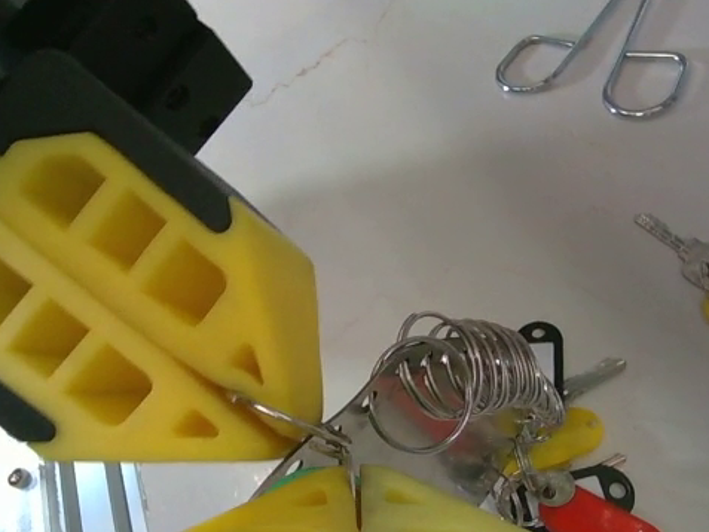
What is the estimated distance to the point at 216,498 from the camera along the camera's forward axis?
290 millimetres

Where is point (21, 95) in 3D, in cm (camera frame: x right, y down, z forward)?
(-5.1, -2.6, 8.9)

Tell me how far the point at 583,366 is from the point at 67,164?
0.234 meters

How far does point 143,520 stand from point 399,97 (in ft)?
0.965

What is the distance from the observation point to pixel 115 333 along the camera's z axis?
88 mm

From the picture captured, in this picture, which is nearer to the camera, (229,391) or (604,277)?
(229,391)

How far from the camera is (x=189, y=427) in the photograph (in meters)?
0.090

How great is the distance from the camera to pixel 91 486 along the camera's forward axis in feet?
1.048

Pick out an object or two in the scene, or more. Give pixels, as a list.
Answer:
- keyring [467,375]

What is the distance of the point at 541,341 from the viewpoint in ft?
0.891

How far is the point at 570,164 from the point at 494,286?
0.082m

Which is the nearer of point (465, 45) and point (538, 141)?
point (538, 141)

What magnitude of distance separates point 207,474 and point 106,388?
0.227 m

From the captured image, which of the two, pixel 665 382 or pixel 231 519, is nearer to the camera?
pixel 231 519

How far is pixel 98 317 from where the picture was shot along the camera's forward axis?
0.088 m

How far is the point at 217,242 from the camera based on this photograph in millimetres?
89

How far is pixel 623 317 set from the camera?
26.6 cm

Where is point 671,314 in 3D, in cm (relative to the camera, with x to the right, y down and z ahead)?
(14.1, 2.2, 25.9)
